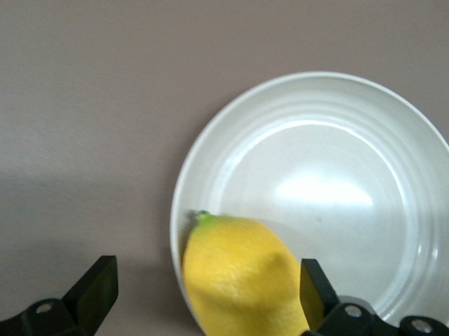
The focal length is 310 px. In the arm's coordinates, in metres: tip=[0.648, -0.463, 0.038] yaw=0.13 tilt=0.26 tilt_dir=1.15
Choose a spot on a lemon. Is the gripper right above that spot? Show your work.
Lemon: at (239, 272)
Going straight down, the gripper lands at: (209, 273)
Error right in the image ≈ 0.014 m
Error up in the image ≈ 0.002 m
Image right, in the arm's axes = (cos(yaw), sin(yaw)) = (cos(0.13), sin(0.13)) = (0.992, 0.130)
Image up, in the arm's axes = (-sin(yaw), cos(yaw)) = (-0.130, 0.992)
Move = error right × image right + error up × image up = 0.014 × (0.992, 0.130) + 0.002 × (-0.130, 0.992) = (0.014, 0.004) m
Target = tip + move = (0.648, -0.463) + (0.014, 0.004) = (0.662, -0.459) m
Length of the move = √(0.014² + 0.004²) = 0.015 m
Lined up (within 0.02 m)? 0.015 < 0.02, so yes
